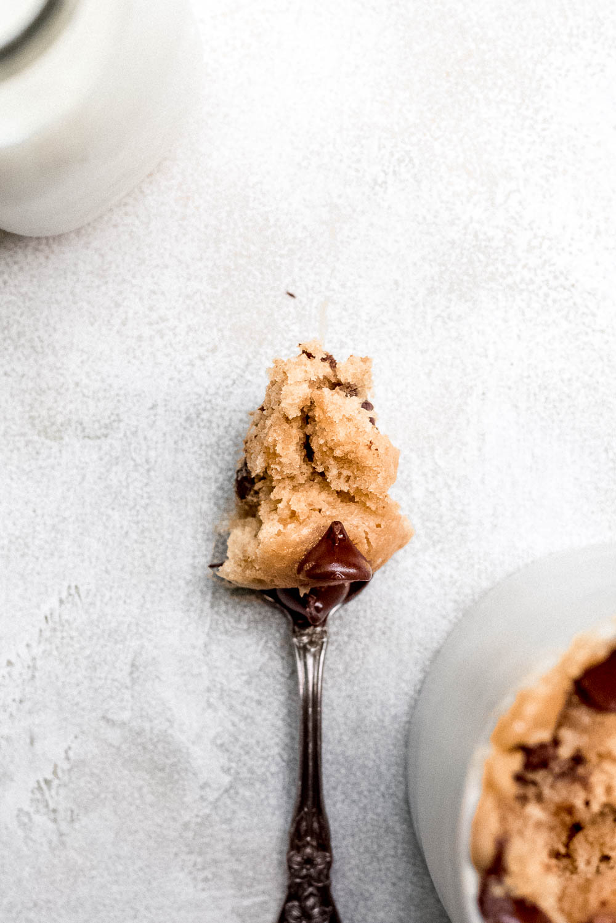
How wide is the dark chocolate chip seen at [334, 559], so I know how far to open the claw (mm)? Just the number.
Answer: 14
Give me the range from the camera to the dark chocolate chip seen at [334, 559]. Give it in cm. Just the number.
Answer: 20.5
